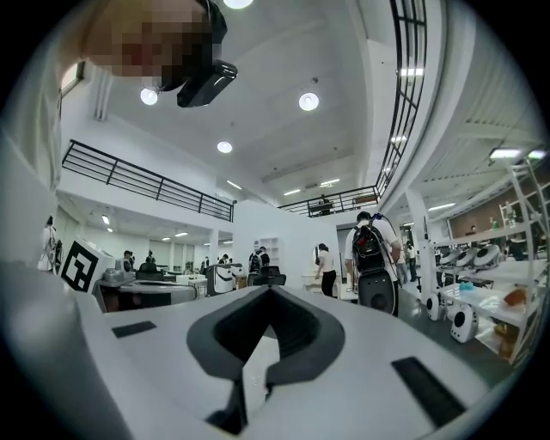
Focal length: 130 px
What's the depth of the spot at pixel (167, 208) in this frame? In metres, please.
3.21 m
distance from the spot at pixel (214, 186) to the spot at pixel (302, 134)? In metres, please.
4.36 m
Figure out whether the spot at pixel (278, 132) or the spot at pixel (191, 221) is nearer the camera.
The spot at pixel (191, 221)
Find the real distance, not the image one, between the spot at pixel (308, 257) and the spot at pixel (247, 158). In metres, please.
5.14 m
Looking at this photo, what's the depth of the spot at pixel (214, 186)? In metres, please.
5.25 m
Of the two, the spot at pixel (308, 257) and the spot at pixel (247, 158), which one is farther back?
The spot at pixel (247, 158)
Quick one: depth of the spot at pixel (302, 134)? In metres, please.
4.69 m
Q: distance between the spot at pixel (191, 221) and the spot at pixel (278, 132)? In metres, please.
4.64 m
